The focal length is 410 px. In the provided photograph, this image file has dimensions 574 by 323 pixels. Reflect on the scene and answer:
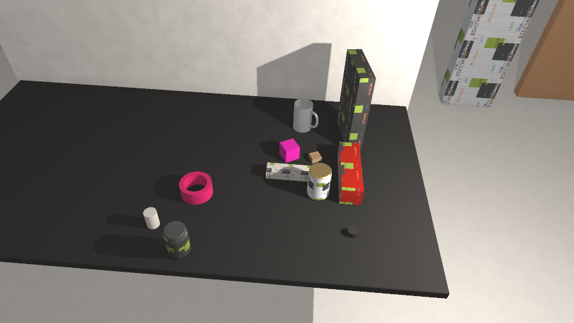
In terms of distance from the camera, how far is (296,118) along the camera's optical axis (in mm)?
1580

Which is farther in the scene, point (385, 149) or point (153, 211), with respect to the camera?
point (385, 149)

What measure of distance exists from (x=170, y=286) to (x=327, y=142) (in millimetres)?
1001

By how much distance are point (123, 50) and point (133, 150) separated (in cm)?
45.9

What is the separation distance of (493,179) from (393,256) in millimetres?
1560

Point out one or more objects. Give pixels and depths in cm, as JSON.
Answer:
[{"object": "jar", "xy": [177, 240], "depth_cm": 112.2}, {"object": "block", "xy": [314, 157], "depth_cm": 148.2}, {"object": "box", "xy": [355, 97], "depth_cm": 137.7}]

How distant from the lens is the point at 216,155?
4.932 feet

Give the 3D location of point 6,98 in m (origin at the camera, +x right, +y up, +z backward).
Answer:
(-1.177, 0.265, -1.716)

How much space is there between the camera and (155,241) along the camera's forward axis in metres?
1.22

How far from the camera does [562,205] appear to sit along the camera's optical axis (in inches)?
91.48

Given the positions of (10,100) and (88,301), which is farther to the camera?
(88,301)

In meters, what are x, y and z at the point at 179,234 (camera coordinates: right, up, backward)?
(-0.297, -0.200, -1.124)

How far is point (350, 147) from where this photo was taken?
1455 millimetres

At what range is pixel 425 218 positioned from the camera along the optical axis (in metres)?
1.32

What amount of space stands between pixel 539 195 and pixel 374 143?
140.7cm

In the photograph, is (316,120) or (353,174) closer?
(353,174)

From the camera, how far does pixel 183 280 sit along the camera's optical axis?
1911 mm

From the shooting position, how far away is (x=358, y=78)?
133.5 cm
